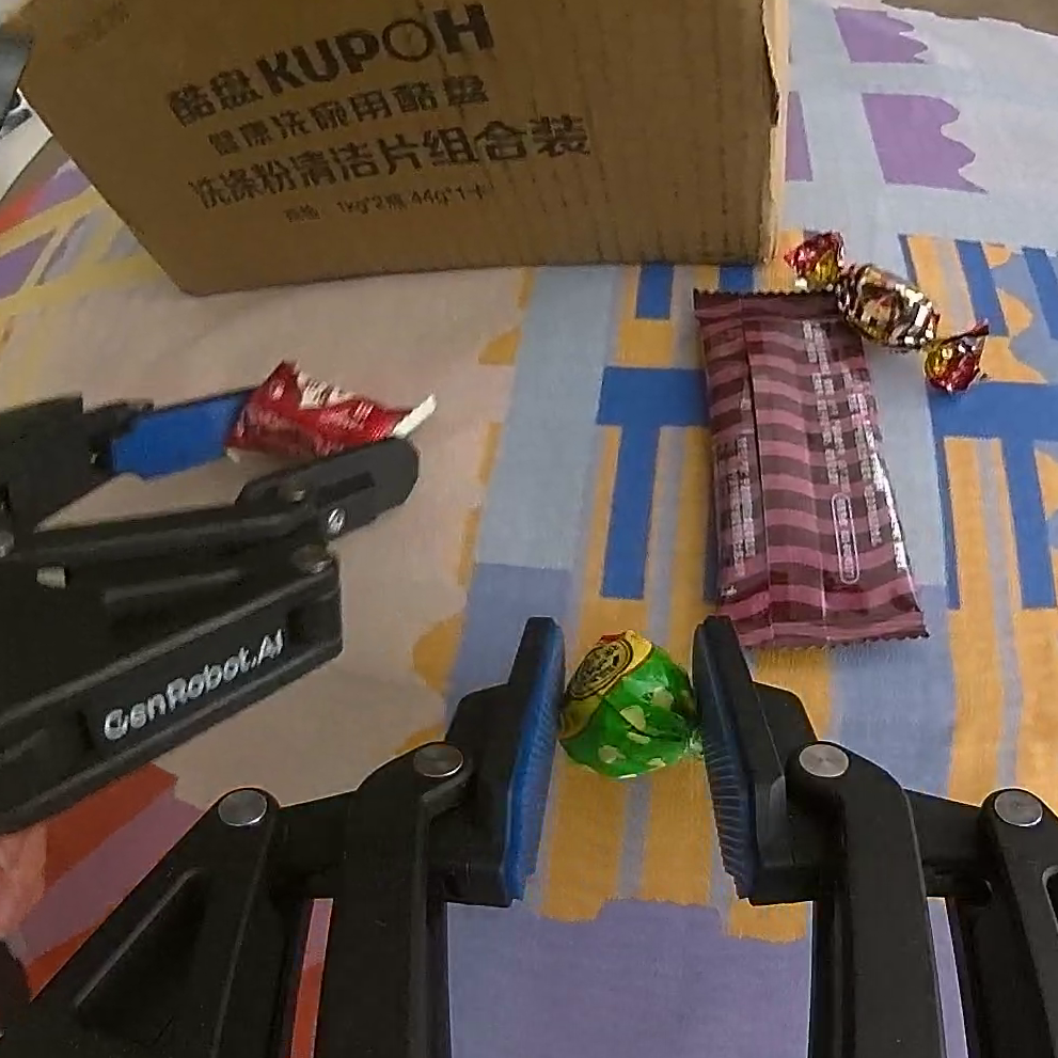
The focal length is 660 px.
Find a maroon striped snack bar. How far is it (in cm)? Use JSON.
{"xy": [810, 535], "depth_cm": 13.8}
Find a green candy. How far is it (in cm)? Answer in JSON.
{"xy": [627, 713], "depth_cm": 10.2}
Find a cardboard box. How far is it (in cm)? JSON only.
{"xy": [472, 15], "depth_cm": 11.4}
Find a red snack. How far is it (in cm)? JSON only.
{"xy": [300, 420], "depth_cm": 15.7}
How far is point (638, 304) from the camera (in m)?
0.183
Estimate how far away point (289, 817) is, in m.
0.065
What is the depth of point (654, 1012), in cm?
10.1
